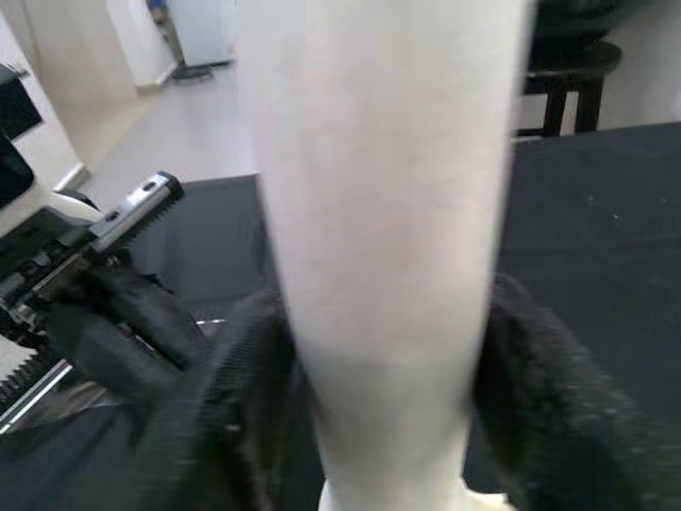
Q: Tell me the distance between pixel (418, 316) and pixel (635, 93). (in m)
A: Approximately 1.04 m.
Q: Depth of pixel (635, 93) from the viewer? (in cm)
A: About 86 cm.
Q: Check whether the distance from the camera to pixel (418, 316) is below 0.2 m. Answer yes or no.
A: yes
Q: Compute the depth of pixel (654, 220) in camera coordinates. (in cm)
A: It's 35 cm away.
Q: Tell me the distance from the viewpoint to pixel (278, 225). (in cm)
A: I'd estimate 6 cm.
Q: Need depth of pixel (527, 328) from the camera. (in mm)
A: 67 mm, roughly.
